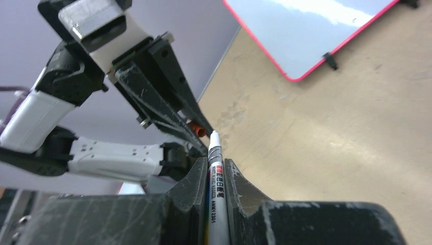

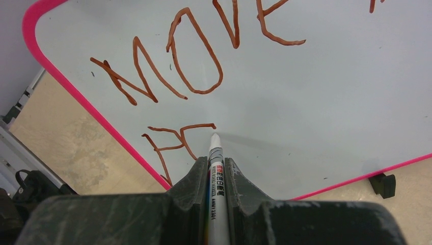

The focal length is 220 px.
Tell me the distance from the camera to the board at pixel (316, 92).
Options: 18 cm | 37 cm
18 cm
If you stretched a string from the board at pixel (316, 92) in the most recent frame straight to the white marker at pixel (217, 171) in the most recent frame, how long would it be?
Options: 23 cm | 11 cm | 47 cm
11 cm
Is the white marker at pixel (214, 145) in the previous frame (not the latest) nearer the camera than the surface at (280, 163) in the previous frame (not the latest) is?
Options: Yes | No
Yes
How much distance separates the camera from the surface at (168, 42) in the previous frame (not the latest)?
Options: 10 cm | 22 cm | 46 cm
22 cm
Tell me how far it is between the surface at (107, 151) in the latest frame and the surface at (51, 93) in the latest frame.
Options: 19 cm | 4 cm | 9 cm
19 cm
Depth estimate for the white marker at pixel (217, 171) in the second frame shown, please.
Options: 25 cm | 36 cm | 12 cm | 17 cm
12 cm
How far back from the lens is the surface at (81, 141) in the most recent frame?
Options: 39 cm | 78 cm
39 cm
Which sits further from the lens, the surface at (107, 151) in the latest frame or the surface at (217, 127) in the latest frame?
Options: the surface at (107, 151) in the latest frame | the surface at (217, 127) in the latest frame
the surface at (107, 151) in the latest frame
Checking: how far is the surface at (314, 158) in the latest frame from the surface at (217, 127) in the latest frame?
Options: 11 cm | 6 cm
11 cm
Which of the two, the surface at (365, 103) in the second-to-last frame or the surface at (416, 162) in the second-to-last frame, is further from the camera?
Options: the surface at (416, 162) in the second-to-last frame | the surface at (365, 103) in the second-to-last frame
the surface at (365, 103) in the second-to-last frame
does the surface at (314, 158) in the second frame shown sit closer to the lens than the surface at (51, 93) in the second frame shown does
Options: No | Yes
Yes
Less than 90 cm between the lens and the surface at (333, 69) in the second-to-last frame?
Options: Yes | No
Yes
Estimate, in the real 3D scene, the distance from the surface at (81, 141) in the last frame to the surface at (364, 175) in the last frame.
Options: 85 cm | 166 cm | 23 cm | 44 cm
44 cm
